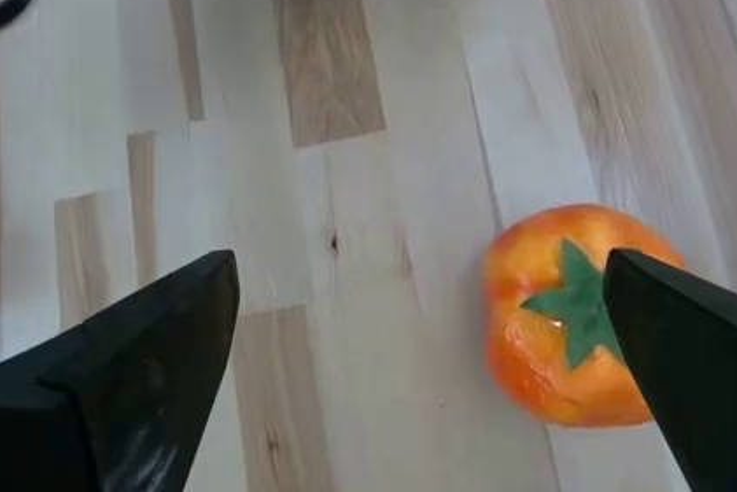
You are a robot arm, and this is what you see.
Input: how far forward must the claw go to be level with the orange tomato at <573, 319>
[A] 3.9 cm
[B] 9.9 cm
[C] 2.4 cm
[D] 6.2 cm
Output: [D] 6.2 cm
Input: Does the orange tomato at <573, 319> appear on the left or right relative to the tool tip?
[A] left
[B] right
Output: [B] right
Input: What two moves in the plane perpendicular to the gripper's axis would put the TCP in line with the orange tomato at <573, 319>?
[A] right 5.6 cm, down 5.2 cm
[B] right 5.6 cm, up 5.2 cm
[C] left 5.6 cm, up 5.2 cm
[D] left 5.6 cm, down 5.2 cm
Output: [A] right 5.6 cm, down 5.2 cm
